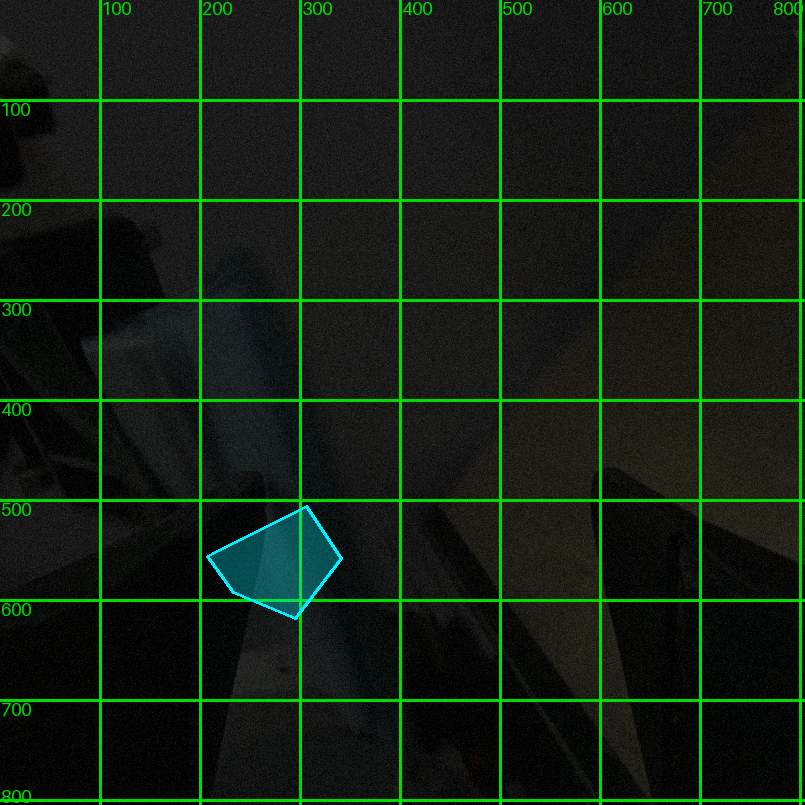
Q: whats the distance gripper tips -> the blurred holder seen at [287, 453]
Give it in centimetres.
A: Approximately 3.3 centimeters
